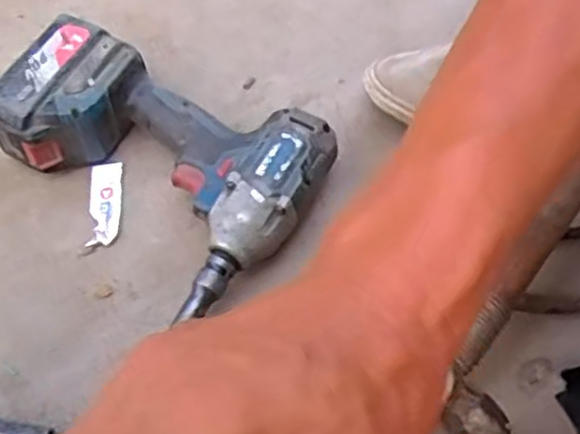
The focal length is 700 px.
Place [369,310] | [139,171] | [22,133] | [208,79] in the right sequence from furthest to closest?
[208,79]
[139,171]
[22,133]
[369,310]

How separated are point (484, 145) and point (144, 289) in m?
0.34

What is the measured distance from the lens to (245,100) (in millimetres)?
597

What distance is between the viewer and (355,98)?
602 millimetres

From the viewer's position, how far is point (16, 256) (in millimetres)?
514

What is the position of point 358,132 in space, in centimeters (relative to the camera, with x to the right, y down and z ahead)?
(5.7, -7.1, 58.2)

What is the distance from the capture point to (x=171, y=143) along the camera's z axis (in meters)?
0.52

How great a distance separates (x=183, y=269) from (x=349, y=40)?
0.907 ft

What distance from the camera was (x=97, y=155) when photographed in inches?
21.63

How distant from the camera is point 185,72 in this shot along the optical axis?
621mm

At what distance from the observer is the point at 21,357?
1.556 ft

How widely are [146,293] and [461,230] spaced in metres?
0.33

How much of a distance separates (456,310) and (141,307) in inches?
12.77

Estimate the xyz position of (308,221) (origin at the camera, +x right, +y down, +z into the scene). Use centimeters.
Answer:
(1.4, 0.3, 52.8)

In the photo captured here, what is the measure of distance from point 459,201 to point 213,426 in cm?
10.6

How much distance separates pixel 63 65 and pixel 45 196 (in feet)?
0.34

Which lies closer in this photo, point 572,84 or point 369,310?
point 369,310

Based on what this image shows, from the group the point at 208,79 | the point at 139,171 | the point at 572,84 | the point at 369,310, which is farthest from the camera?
the point at 208,79

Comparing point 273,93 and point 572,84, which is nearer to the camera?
point 572,84

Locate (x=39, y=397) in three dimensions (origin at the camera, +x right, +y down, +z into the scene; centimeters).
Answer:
(-16.8, 12.2, 46.1)

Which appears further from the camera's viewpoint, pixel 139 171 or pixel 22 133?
pixel 139 171

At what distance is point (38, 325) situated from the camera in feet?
1.60

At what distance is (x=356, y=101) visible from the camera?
0.60 meters
